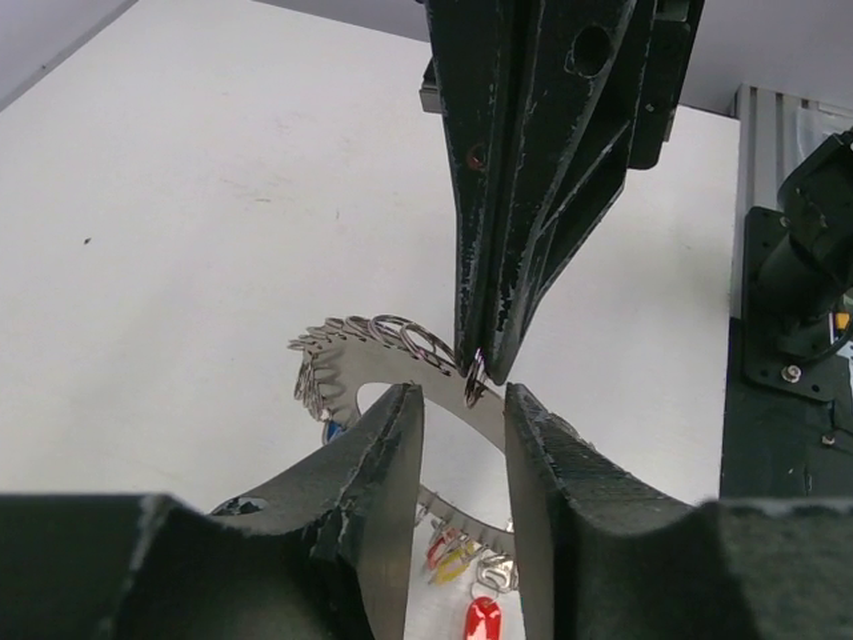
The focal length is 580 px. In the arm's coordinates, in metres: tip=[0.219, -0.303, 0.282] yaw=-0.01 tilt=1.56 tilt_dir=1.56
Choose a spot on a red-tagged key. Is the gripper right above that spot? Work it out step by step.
Red-tagged key: pixel (485, 614)
Going straight down, the gripper lands at: (479, 617)
Gap right in the picture ≈ 0.004 m
Gap up in the picture ≈ 0.002 m
Picture right, in the arm's axes = (cos(yaw), sin(yaw)) = (cos(-0.01), sin(-0.01)) = (1.000, -0.010)
Picture up, in the arm's axes = (-sin(yaw), cos(yaw)) = (0.010, 1.000)
Move = gap right × picture right + gap up × picture up = 0.004 × (1.000, -0.010) + 0.002 × (0.010, 1.000) = (0.004, 0.002) m
Target = tip + move = (0.219, -0.303) + (0.004, 0.002) = (0.223, -0.301) m
Length of the move = √(0.004² + 0.002²) = 0.004 m
Lined up (within 0.02 m)? 0.004 < 0.02, so yes
